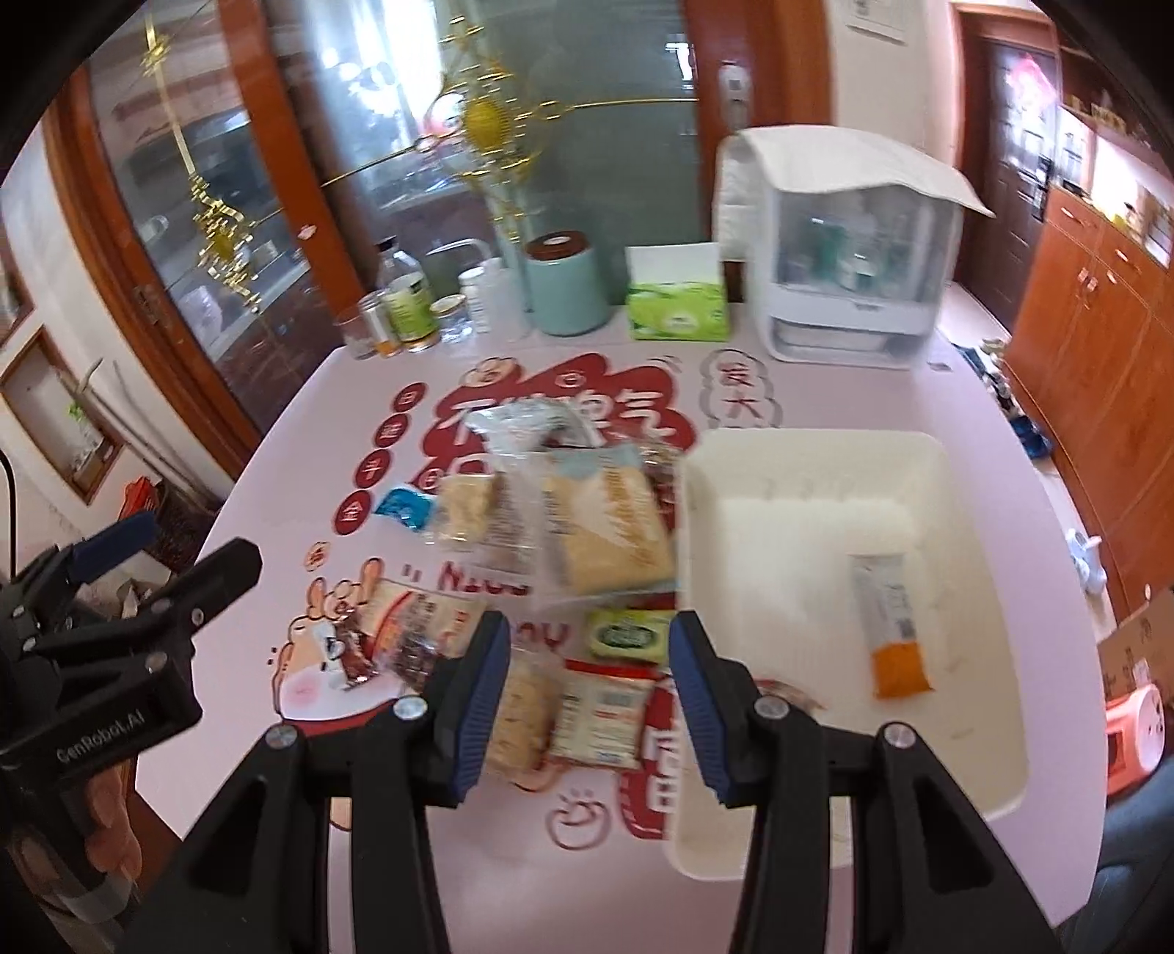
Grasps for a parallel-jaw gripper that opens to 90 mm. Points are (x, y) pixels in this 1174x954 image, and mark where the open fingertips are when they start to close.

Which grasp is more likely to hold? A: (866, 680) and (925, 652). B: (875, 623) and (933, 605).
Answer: A

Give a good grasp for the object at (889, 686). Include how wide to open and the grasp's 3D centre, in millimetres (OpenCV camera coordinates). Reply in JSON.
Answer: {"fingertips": [[858, 645], [919, 627]], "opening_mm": 64, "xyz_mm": [244, 106, 291]}

